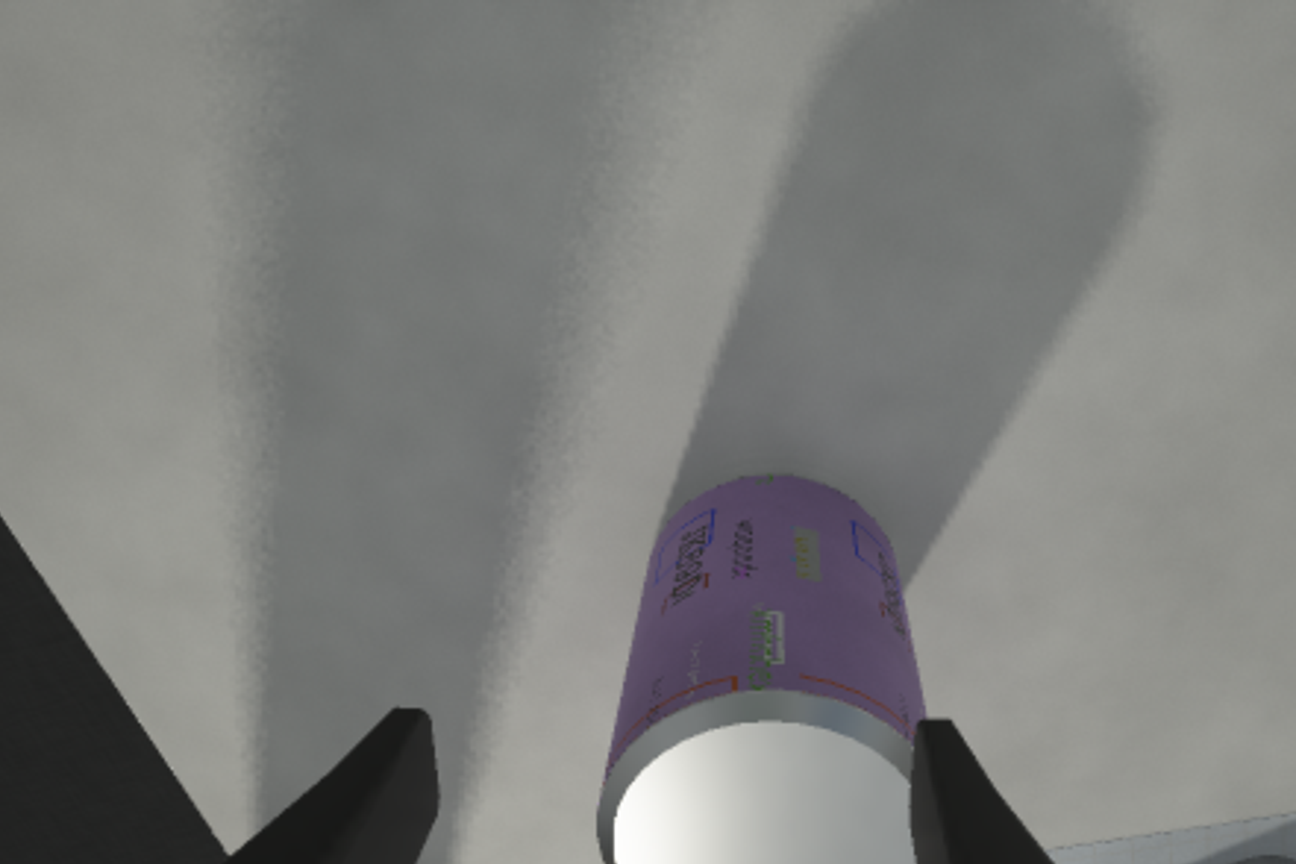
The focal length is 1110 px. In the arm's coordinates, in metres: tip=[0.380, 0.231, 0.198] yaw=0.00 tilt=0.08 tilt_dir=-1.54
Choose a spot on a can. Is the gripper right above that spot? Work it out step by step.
Can: pixel (765, 727)
Spot straight below the gripper: (732, 296)
Offset right in the image ≈ 0.011 m
Offset up in the image ≈ -0.054 m
Image right, in the arm's axes = (cos(yaw), sin(yaw)) = (cos(0.00), sin(0.00)) = (1.000, 0.000)
Image up, in the arm's axes = (-sin(yaw), cos(yaw)) = (0.000, 1.000)
Move = offset right × image right + offset up × image up = 0.011 × (1.000, 0.000) + (-0.054) × (0.000, 1.000) = (0.011, -0.054) m
Goal = tip + move = (0.380, 0.231) + (0.011, -0.054) = (0.391, 0.177) m
Length of the move = √(0.011² + (-0.054)²) = 0.055 m
Lined up (within 0.02 m)? 0.055 ≥ 0.02, so no
